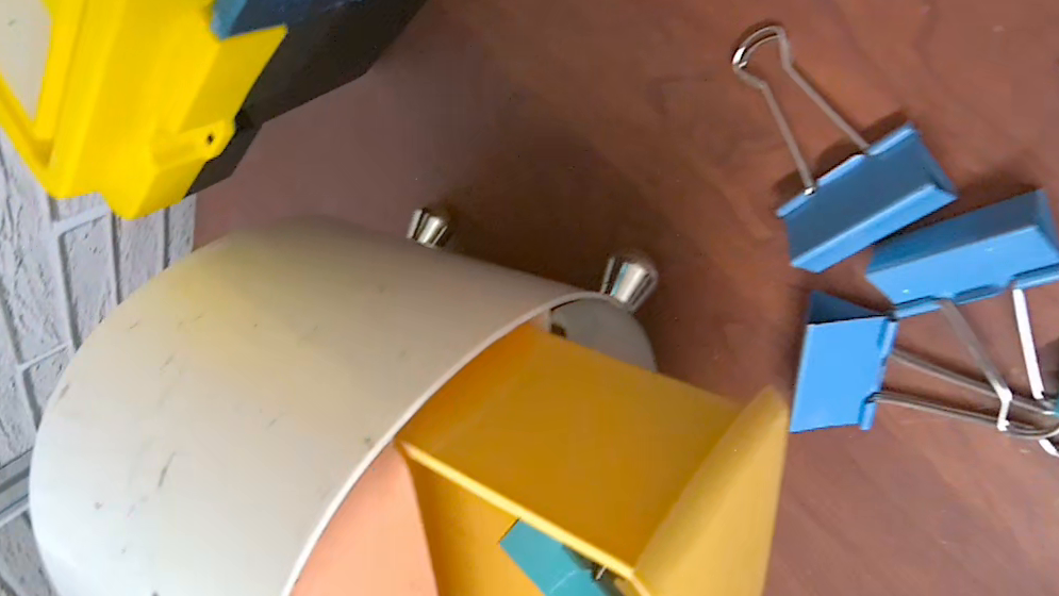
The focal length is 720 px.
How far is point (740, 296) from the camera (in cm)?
31.4
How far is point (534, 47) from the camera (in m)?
0.323
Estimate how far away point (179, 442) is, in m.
0.243
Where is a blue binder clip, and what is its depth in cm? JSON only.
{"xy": [887, 186], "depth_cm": 24.5}
